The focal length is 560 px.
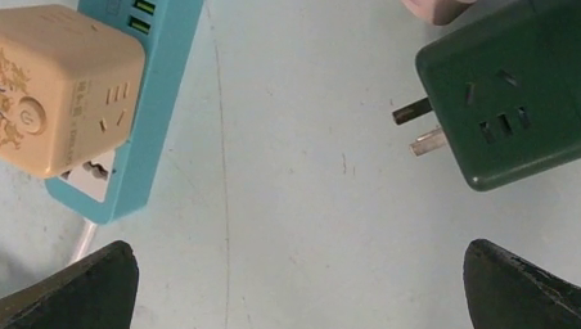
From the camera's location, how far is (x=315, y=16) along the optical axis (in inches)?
10.29

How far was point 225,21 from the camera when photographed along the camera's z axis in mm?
279

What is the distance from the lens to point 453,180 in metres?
0.26

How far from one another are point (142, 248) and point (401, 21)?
0.20 m

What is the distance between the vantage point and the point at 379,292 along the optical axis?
0.927ft

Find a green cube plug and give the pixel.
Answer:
(527, 106)

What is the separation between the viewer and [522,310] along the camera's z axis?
10.5 centimetres

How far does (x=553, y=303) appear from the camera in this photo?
9.3 cm

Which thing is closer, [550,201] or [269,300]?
[550,201]

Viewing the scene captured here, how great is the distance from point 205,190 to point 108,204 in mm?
52

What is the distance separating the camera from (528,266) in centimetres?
11.6

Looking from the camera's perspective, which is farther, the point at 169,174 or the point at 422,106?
the point at 169,174

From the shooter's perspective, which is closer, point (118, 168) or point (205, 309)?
point (118, 168)

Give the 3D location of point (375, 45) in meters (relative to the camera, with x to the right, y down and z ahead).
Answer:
(0.039, -0.054, 0.254)

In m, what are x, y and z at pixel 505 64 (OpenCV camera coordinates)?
(0.071, -0.033, 0.183)

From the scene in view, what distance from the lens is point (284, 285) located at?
0.30 m

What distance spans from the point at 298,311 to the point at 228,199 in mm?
73

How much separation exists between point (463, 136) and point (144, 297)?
0.767 ft
